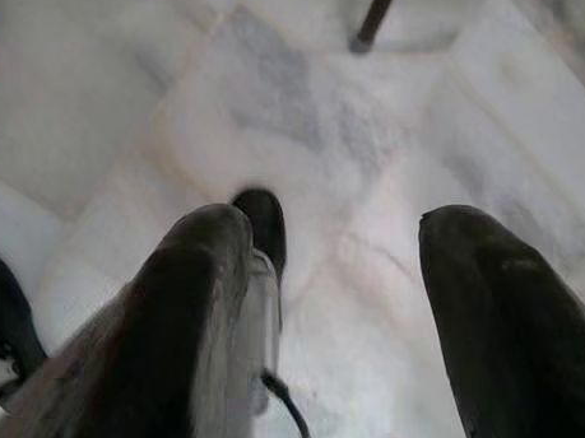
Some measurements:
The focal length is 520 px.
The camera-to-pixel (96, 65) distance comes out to 0.615 meters.
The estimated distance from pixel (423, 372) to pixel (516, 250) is 0.650 meters.
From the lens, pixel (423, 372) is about 0.678 meters away.
